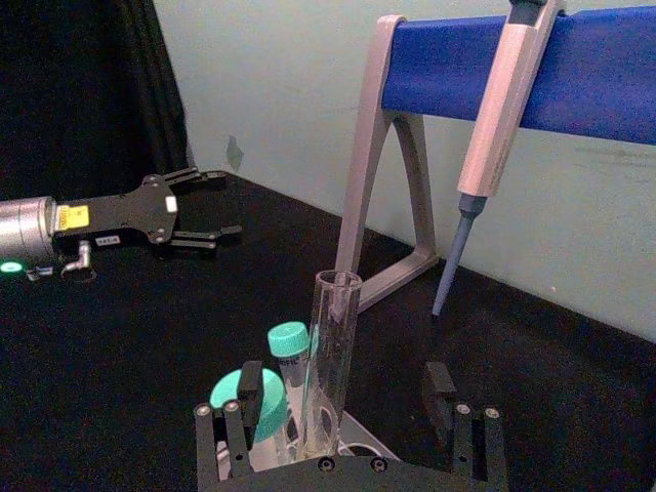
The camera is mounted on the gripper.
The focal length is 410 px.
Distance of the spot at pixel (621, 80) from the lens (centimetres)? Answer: 21.9 centimetres or so.
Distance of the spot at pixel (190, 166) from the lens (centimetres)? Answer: 98.8 centimetres or so.
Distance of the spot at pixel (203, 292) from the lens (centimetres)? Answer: 47.3 centimetres or so.
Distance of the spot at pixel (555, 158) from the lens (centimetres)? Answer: 36.9 centimetres or so.
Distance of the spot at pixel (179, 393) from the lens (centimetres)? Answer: 34.2 centimetres or so.
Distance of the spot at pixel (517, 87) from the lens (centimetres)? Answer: 23.7 centimetres or so.
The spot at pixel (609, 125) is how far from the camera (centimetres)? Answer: It's 22.5 centimetres away.
